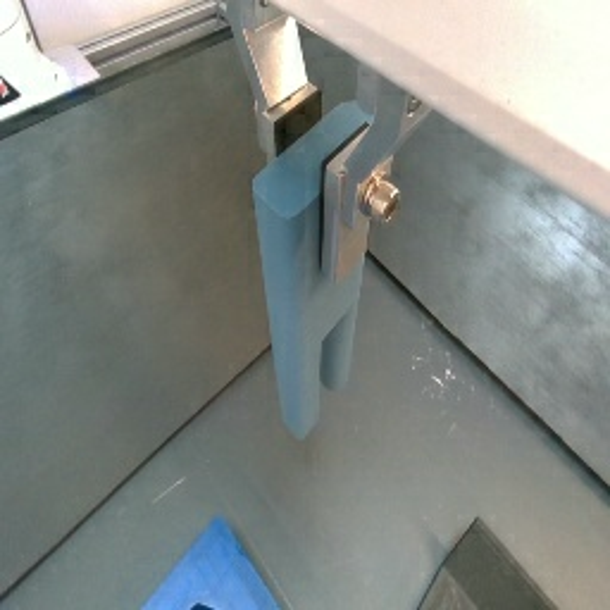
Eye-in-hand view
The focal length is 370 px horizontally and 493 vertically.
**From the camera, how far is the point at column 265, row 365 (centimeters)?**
36.8 cm

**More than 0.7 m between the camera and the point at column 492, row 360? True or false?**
False

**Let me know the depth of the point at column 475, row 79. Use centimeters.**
6.7 cm

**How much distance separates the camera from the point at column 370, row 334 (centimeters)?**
39.3 cm

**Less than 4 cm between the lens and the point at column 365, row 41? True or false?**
False

